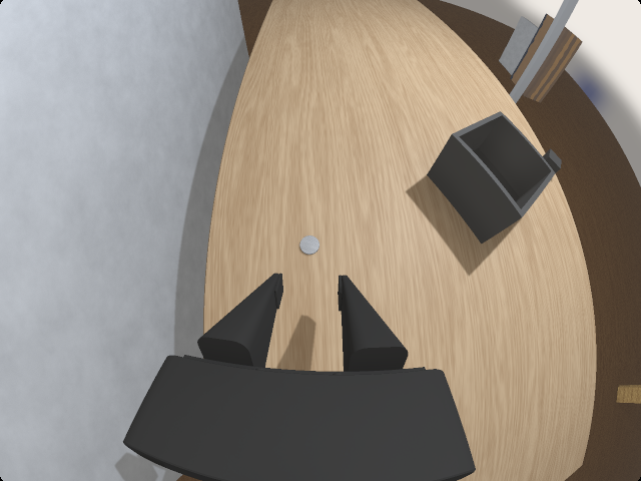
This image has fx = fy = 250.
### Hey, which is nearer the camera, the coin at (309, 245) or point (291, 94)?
the coin at (309, 245)

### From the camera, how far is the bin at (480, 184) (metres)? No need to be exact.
0.20 m

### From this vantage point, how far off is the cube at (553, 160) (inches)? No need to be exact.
10 in

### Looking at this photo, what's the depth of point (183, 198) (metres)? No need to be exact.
0.51 m

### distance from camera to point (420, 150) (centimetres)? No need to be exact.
28 cm

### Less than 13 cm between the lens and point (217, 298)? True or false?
false

